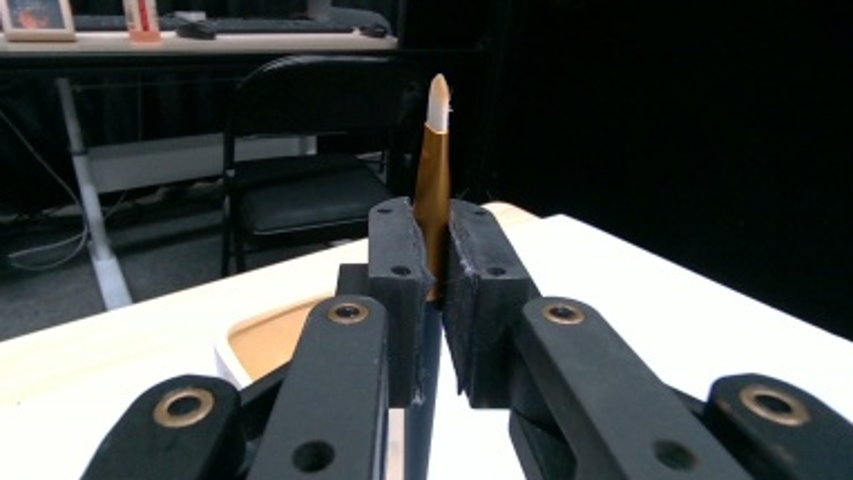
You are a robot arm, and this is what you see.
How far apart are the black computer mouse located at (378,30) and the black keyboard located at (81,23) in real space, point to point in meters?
0.762 m

